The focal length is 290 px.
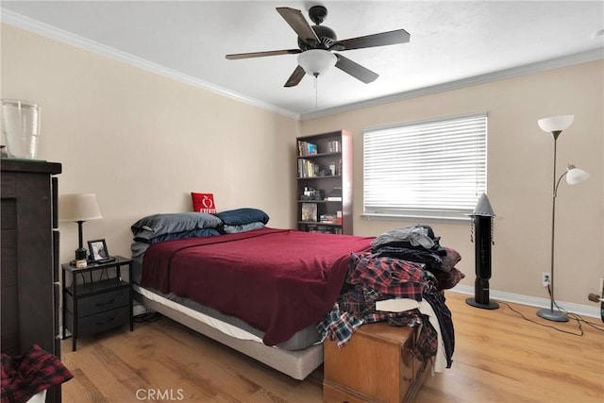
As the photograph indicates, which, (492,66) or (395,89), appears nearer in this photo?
(492,66)

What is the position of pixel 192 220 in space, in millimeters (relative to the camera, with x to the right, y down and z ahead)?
(-1105, 190, 2914)

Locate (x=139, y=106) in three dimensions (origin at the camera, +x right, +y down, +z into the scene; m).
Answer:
(-1.64, -0.96, 2.93)

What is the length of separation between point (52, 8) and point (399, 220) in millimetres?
3981

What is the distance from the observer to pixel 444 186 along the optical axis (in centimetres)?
357

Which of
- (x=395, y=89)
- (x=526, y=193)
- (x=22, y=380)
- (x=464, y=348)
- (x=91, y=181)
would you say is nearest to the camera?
(x=22, y=380)

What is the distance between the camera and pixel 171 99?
3.19 metres

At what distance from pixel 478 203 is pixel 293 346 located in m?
2.45

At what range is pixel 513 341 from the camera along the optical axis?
7.42 ft

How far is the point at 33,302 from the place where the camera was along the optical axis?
2.40ft

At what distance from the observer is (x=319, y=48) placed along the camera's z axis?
79.0 inches

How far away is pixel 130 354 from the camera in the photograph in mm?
2109

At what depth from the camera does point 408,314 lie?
4.94ft

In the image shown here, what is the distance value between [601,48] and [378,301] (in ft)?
10.8

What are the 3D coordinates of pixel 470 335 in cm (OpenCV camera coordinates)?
(138, 110, 237)

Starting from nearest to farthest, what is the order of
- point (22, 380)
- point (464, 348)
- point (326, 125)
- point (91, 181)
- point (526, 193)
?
point (22, 380) → point (464, 348) → point (91, 181) → point (526, 193) → point (326, 125)

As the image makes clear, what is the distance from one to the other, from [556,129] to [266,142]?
3.34 m

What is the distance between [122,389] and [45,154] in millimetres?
1904

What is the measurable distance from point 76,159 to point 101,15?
117cm

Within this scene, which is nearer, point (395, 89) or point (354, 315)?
point (354, 315)

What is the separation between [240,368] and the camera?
6.31 ft

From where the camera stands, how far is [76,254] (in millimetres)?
2311

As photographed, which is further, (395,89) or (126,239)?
(395,89)
